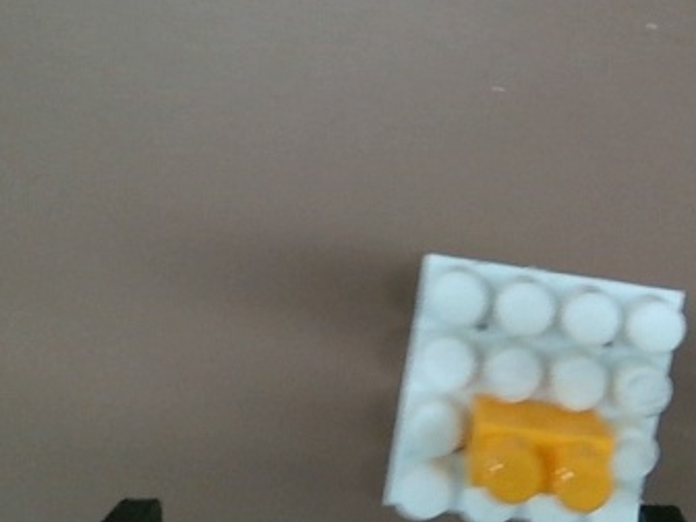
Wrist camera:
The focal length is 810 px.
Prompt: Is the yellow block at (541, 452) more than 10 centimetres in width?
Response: No.

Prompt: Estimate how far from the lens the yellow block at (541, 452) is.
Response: Around 34.7 centimetres.

